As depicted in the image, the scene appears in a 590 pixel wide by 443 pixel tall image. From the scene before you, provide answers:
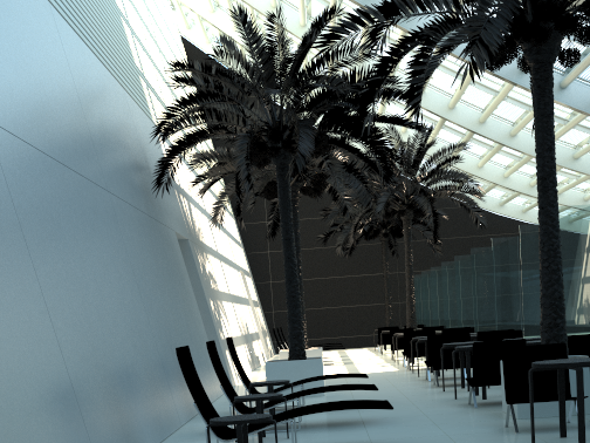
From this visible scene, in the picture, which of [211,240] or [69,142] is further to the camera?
[211,240]

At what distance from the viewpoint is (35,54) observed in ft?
39.9

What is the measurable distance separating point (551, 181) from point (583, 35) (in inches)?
63.2

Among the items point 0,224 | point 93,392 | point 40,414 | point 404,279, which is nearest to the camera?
point 40,414

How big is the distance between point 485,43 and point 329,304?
3210 centimetres

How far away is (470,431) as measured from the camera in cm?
1086

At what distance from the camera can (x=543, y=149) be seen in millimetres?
12543

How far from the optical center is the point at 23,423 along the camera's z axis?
7143 millimetres

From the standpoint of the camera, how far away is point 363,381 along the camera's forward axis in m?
20.7

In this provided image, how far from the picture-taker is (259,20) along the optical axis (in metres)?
34.1

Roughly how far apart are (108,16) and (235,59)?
14.4 ft

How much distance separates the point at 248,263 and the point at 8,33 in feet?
105

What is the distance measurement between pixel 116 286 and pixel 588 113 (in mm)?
15113

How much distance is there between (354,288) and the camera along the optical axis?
42746 millimetres

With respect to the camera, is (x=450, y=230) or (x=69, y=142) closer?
(x=69, y=142)

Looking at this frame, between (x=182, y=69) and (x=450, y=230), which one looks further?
(x=450, y=230)

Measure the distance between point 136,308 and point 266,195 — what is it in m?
11.1

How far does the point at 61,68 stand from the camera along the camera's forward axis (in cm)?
1354

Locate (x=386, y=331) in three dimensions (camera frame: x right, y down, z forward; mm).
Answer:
(3038, 3574, 33801)

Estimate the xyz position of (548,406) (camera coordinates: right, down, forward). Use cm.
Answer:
(295, 211, 1174)

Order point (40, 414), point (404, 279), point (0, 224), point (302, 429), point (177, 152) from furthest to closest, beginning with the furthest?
point (404, 279) → point (177, 152) → point (302, 429) → point (0, 224) → point (40, 414)

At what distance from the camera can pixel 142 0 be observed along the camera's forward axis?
29.8 metres

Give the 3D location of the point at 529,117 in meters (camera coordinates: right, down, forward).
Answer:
(6.09, -2.58, 27.82)
